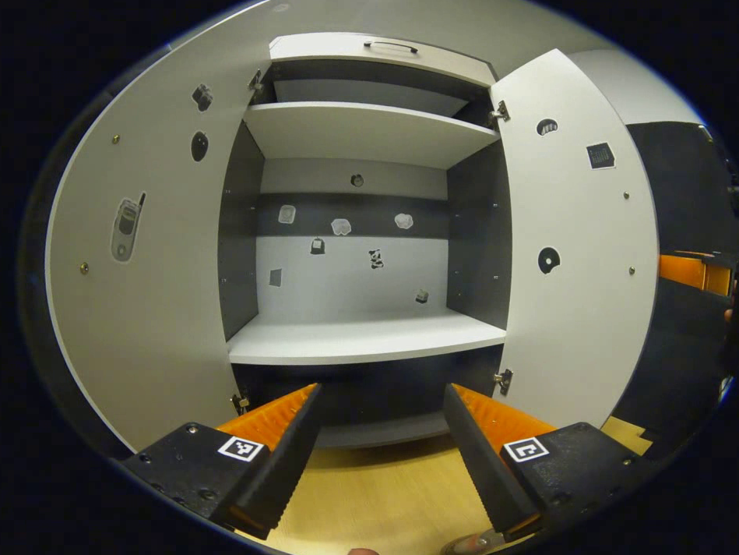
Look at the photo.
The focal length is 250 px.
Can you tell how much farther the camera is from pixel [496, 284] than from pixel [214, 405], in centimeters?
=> 19.6 cm
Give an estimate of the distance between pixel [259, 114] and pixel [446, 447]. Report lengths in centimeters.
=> 80.7 cm
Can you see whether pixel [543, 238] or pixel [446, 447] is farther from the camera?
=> pixel [446, 447]
